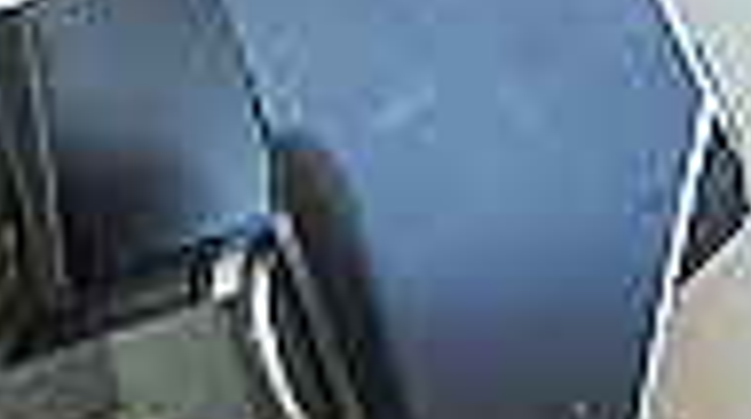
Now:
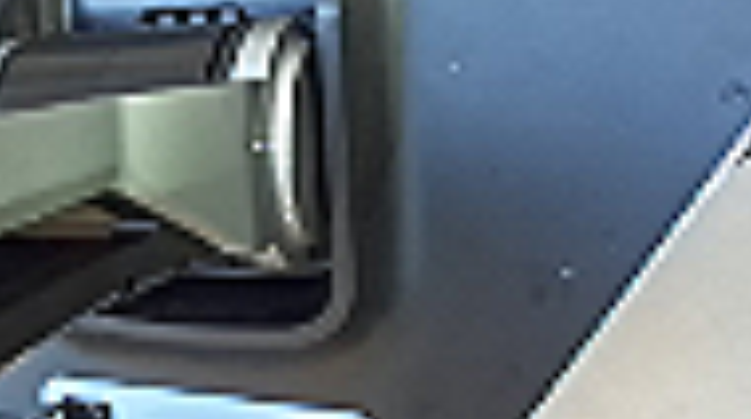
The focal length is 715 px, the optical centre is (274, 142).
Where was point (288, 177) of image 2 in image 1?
[284, 379]
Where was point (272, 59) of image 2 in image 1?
[243, 273]
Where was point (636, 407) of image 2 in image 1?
out of view
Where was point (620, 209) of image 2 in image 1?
[596, 329]
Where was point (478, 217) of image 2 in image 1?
[474, 373]
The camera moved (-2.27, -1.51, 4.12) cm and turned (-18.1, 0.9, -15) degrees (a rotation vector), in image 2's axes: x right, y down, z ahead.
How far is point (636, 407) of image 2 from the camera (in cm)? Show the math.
Same point in image 1: out of view, so can't triangulate
Estimated depth ≈ 65.0 cm
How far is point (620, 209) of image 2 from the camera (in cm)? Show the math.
Same point in image 1: (596, 329)
Lens distortion: small
Without the rotation = (596, 329) rotated by (18.1, -0.9, 15) degrees = (540, 172)
Shift in x = 540 - 620 = -80 px
Pixels from centre = 540 - 274 = 266 px
Depth = (focal length · move right - pixels from centre · move ahead) / shift = (715 · (-2.27) - 266 · 4.12) / (-80) = (-1623.05 - 1095.92) / (-80) = -2718.97 / (-80) = 34.0 cm
